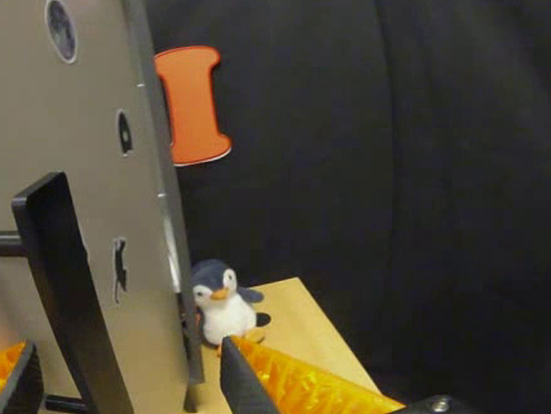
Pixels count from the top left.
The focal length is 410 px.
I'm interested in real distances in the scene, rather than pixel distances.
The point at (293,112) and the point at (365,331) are 32.6 inches apart.
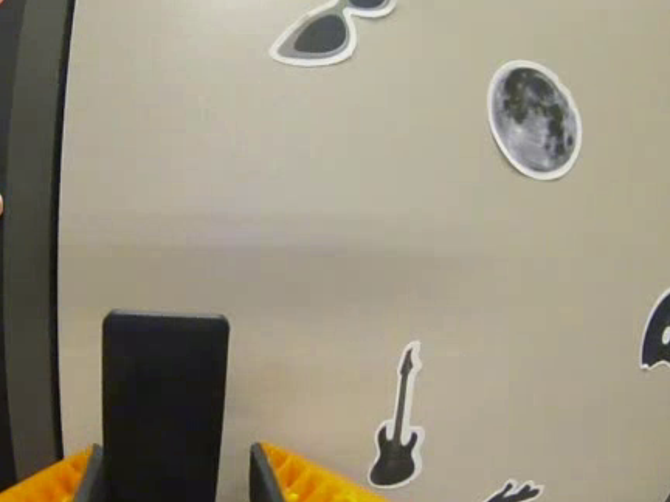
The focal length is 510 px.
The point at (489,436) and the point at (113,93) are 7.4 inches apart.
